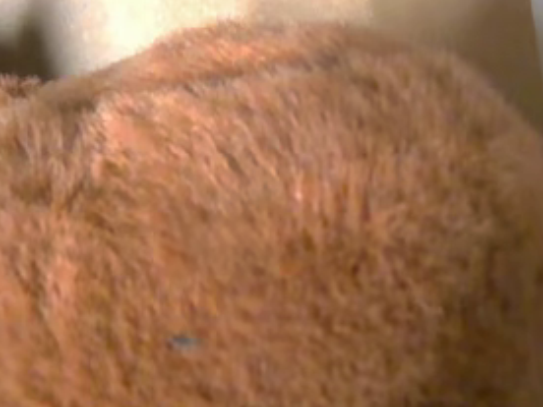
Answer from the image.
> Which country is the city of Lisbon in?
Portugal
> how far away is the brown plush toy seen at (181,295) from the surface at (317,295)
13 millimeters
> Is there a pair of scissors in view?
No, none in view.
> Depth estimate for the surface at (219,195), please.
64 millimeters
> What's the z-distance of the brown plush toy seen at (181,295) from the camera?
62 millimeters
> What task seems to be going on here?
Possibly approaching or handling a furry item, but it's unclear.
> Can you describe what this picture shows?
It is a blurry close-up of something covered in fuzzy, orange-brown fur, with a pale, out-of-focus background behind it.
> Please determine how far apart the surface at (274,323) and the surface at (473,333) are.
20 millimeters
